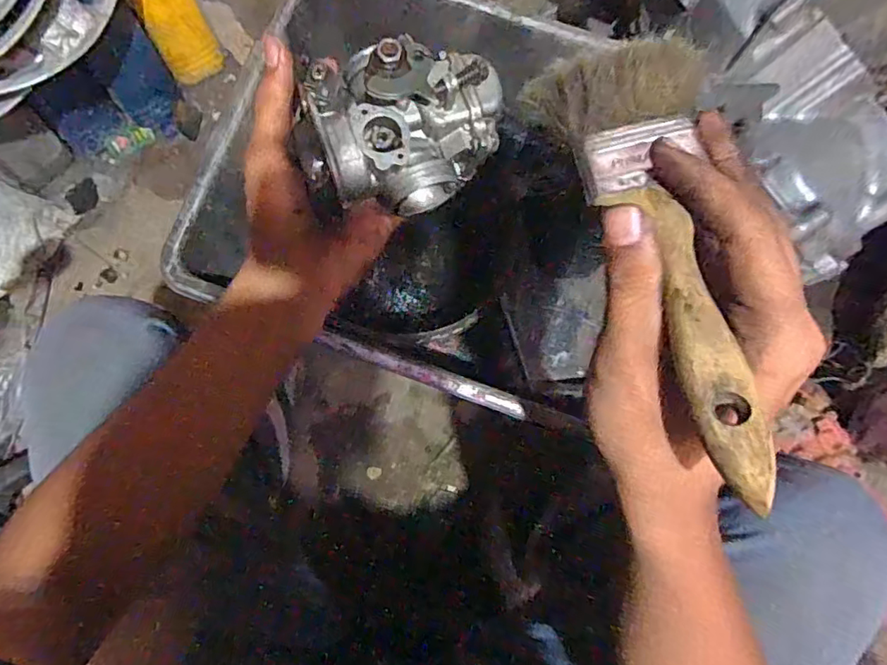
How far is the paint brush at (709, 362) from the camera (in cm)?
20.6
